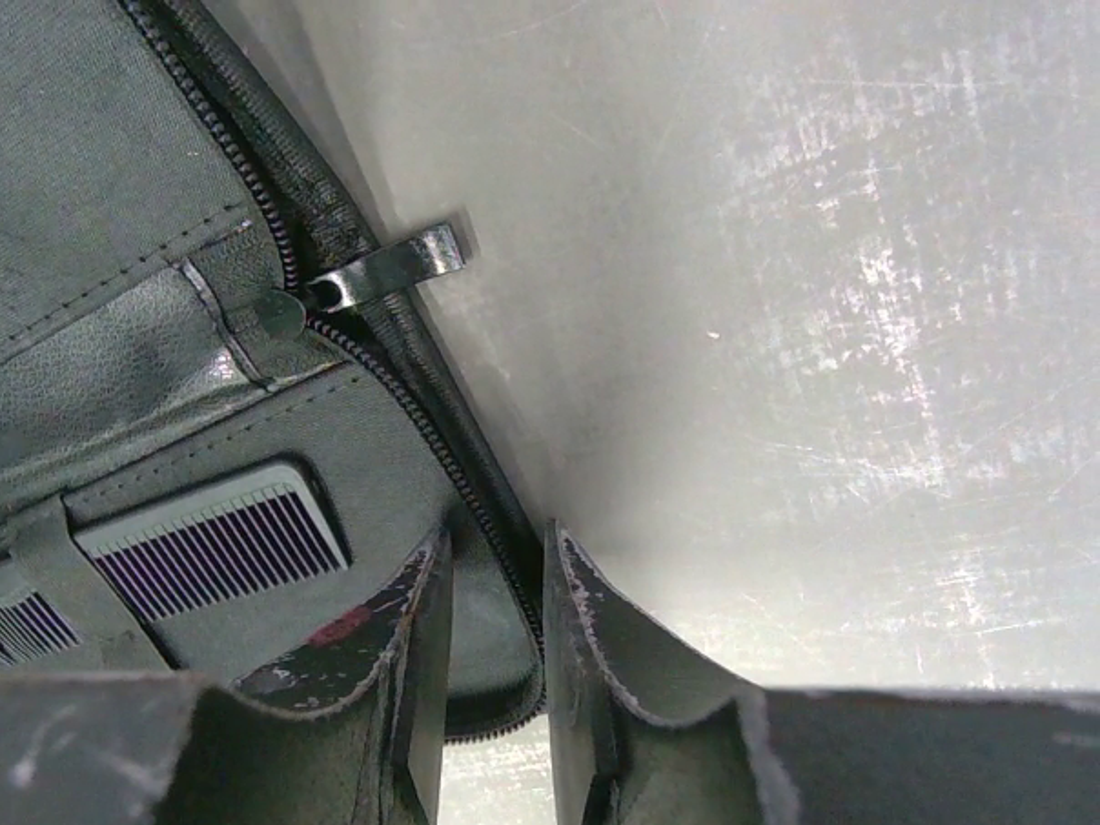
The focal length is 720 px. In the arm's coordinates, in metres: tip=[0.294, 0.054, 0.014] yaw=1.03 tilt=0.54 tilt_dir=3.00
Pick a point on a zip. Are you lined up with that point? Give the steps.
Zip: pixel (458, 481)
Where the gripper would land: (499, 539)
Gap right in the picture ~ -0.007 m
Gap up in the picture ~ 0.016 m
Picture right, in the arm's axes = (cos(yaw), sin(yaw)) = (cos(1.03), sin(1.03)) = (0.515, 0.857)
Picture up, in the arm's axes = (-sin(yaw), cos(yaw)) = (-0.857, 0.515)
Move = gap right * picture right + gap up * picture up = -0.007 * (0.515, 0.857) + 0.016 * (-0.857, 0.515) = (-0.017, 0.002) m
Goal = tip + move = (0.294, 0.054) + (-0.017, 0.002) = (0.277, 0.056) m
Length of the move = sqrt((-0.017)**2 + 0.002**2) = 0.017 m
Lined up (within 0.02 m)? 0.017 < 0.02, so yes
